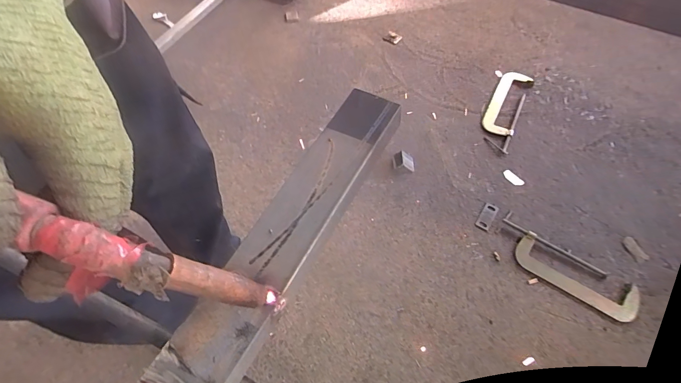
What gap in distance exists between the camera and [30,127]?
153 mm

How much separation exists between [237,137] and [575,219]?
117.8cm

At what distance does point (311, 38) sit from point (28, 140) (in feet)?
5.288

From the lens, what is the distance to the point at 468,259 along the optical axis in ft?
3.580

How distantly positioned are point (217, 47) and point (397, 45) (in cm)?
79.1

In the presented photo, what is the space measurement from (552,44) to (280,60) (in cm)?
131.5

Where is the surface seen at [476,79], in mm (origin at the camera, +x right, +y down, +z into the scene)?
(561, -462, 1506)

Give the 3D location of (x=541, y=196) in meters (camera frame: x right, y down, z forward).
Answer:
(0.678, 0.015, 1.225)

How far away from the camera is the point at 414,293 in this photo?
102.2 cm

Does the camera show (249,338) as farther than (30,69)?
Yes

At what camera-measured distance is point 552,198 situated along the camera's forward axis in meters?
1.227

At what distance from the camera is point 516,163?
131.7 centimetres

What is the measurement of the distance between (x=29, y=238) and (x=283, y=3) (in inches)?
73.08

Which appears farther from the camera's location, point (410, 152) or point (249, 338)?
point (410, 152)

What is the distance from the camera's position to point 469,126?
1.361 metres

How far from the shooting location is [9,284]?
44.4 cm

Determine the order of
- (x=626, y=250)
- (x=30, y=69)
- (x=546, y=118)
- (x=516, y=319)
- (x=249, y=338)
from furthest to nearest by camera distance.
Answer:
(x=546, y=118)
(x=626, y=250)
(x=516, y=319)
(x=249, y=338)
(x=30, y=69)

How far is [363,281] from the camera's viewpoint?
3.396ft

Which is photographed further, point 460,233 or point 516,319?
point 460,233

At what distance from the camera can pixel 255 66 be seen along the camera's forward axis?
1.531 meters

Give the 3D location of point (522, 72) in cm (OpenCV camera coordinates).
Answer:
(77.0, -50.2, 153.7)

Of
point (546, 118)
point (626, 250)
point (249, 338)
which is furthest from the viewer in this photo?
point (546, 118)

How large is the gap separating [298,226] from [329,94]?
120.8 cm
